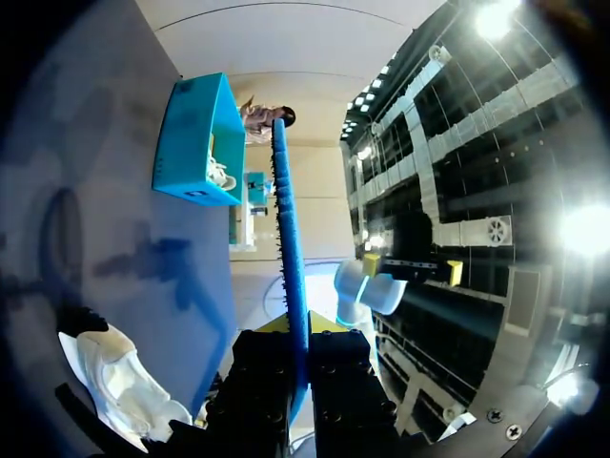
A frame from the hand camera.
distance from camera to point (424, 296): 12 feet
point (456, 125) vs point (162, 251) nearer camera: Point (162, 251)
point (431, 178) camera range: 12 feet
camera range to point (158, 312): 1 foot
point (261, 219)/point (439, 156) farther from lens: Point (439, 156)
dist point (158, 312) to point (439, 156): 15 feet
